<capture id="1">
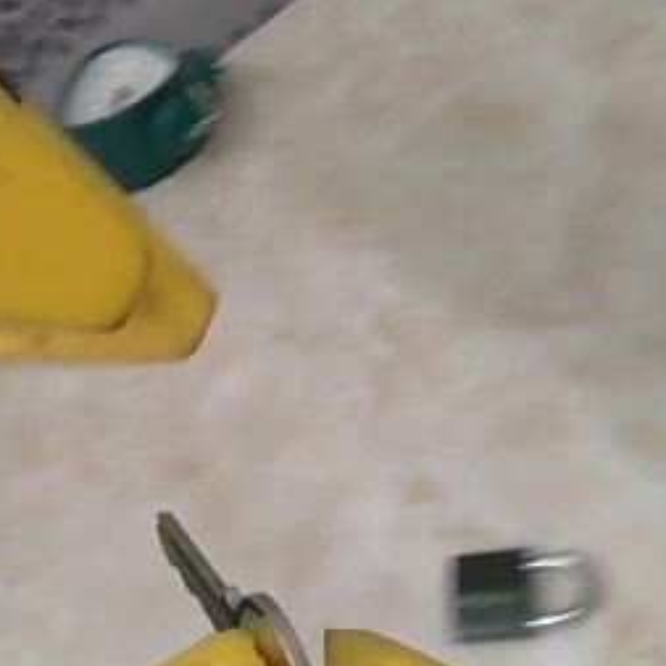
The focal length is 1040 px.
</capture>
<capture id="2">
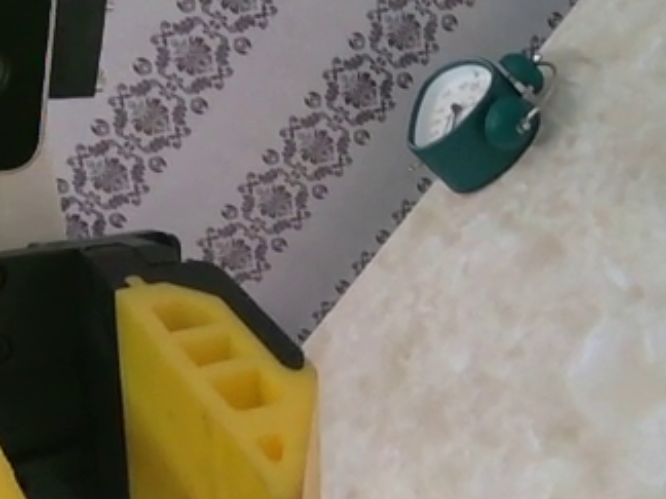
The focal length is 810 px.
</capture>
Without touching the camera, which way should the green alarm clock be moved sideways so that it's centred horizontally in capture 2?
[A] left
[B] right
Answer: A
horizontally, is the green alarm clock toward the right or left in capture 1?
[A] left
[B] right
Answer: A
